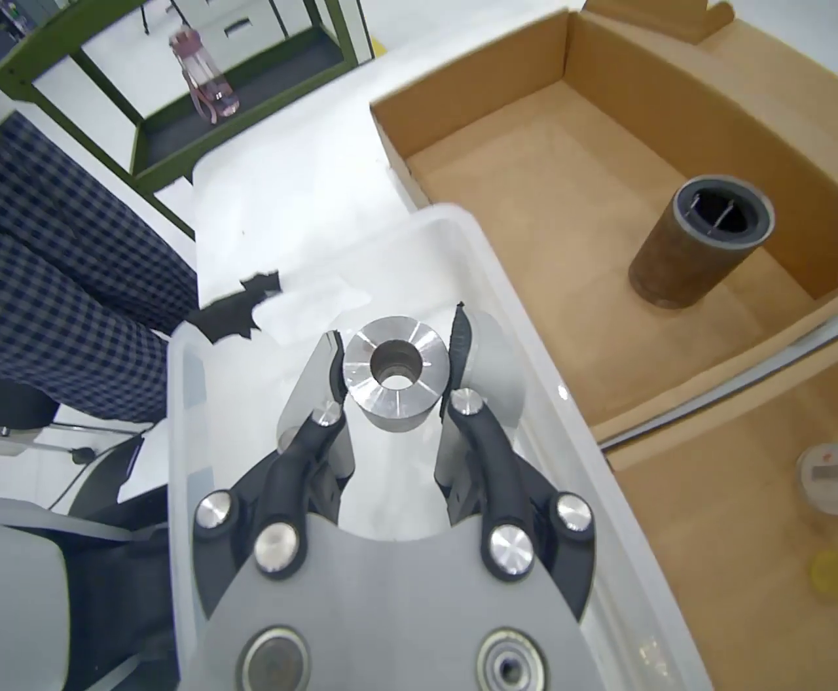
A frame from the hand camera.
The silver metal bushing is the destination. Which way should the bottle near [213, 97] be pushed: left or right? right
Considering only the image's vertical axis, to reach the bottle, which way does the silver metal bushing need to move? up
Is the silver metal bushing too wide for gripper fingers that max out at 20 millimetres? yes
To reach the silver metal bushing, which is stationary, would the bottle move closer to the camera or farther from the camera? closer
